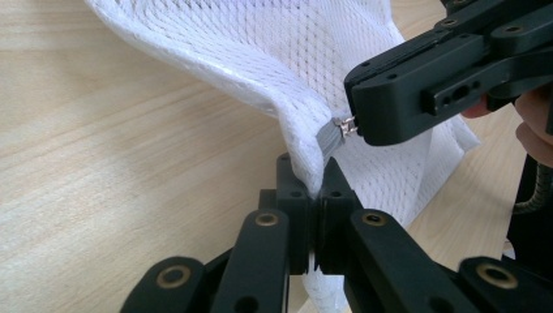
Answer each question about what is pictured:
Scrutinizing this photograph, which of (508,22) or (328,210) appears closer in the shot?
(328,210)

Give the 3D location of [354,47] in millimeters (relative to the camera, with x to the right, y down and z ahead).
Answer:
(61, -85, 221)

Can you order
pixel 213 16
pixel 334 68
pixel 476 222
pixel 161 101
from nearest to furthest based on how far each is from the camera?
1. pixel 161 101
2. pixel 213 16
3. pixel 334 68
4. pixel 476 222

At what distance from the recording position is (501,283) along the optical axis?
5.2cm

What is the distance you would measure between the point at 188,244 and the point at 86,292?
1.44 inches

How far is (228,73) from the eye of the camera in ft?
0.309

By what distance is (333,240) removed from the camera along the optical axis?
0.078 meters

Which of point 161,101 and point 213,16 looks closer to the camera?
point 161,101

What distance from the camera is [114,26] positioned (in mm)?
98

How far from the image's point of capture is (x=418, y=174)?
0.205 meters

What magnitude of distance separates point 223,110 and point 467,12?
0.365 ft

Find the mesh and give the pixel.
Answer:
[274, 59]

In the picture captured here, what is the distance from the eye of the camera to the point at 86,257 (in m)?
0.097

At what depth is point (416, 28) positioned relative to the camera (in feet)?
1.115

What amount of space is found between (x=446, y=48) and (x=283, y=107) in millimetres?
53

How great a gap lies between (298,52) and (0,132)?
0.152 meters

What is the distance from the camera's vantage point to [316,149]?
90 mm

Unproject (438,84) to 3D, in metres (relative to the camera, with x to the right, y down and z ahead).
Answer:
(0.049, -0.022, 0.086)
